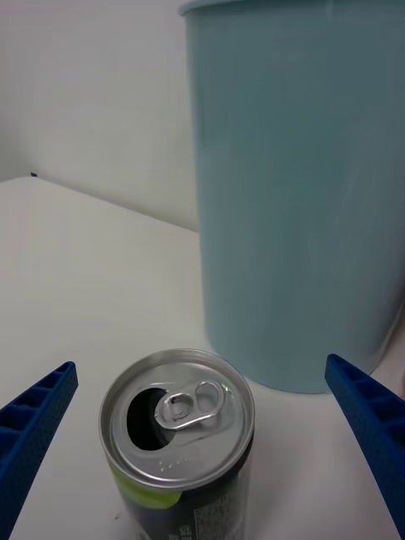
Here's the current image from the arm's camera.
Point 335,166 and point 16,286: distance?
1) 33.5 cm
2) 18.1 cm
1)
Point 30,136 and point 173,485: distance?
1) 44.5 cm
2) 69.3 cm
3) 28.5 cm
2)
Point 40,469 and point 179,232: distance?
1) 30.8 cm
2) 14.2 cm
1)
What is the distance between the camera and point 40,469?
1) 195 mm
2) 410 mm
1)
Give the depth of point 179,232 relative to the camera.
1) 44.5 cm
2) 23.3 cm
1)
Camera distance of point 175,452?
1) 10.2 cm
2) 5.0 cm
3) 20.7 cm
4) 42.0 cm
1)
